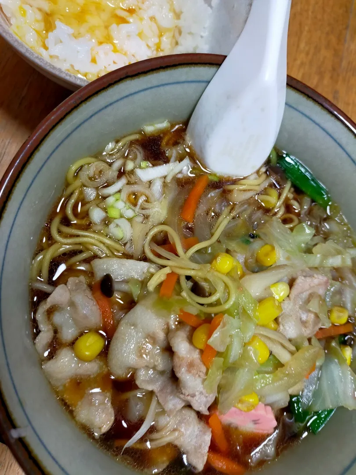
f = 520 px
Question: Which is bigger in real life, the carrot stick at pixel (104,310) or the fatty pork slice at pixel (146,354)?
Answer: fatty pork slice

Question: What's the real length of the chopped green onion at pixel (304,179), longest dimension? (Unit: centimetres)
Answer: 3.6

Question: the fatty pork slice at pixel (146,354) how wide
(Unit: centimetres)
Answer: 2.7

Question: how far the chopped green onion at pixel (304,179) from the fatty pork slice at pixel (146,354)
(Unit: centimetres)
Answer: 11.9

